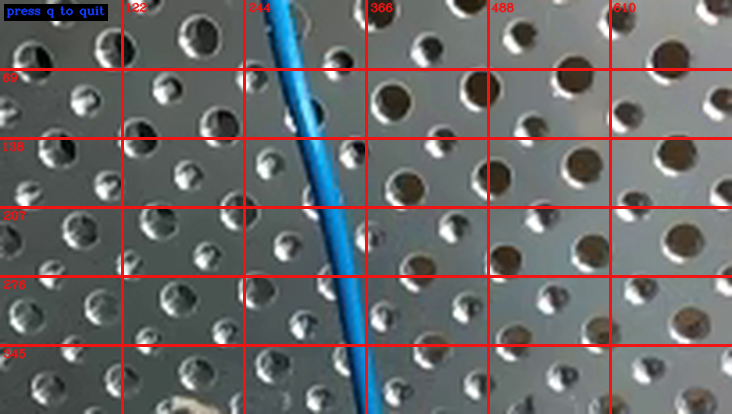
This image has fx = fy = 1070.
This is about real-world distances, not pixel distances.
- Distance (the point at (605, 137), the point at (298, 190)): 7.0 cm
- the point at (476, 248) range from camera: 24.7 cm
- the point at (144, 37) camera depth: 24.6 cm
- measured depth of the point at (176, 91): 25.1 cm
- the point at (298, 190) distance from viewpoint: 25.0 cm
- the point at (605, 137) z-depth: 23.6 cm
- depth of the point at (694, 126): 23.2 cm
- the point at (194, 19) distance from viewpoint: 24.3 cm
